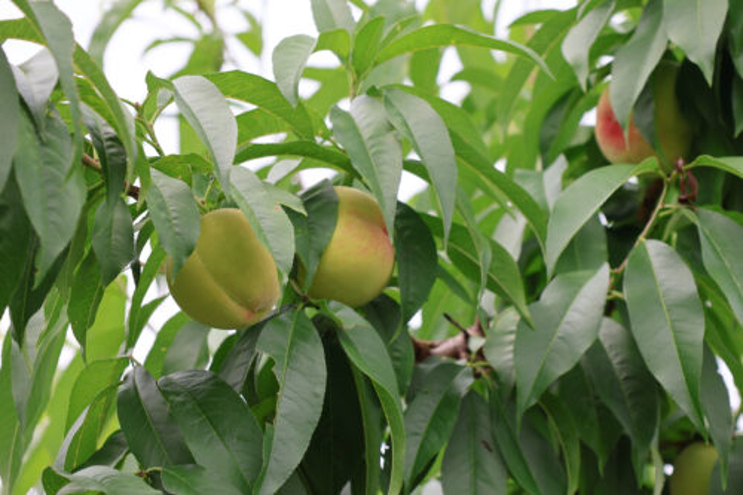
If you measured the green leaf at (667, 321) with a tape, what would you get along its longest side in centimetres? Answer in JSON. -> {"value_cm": 10.9}
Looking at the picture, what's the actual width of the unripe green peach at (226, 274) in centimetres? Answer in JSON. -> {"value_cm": 6.3}
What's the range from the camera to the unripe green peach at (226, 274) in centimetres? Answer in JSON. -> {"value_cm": 78.2}
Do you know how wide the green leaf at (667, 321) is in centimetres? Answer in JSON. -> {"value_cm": 4.1}
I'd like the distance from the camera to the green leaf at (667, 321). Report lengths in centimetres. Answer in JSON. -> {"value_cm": 84.0}
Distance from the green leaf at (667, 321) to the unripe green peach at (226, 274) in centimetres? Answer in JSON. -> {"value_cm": 25.1}
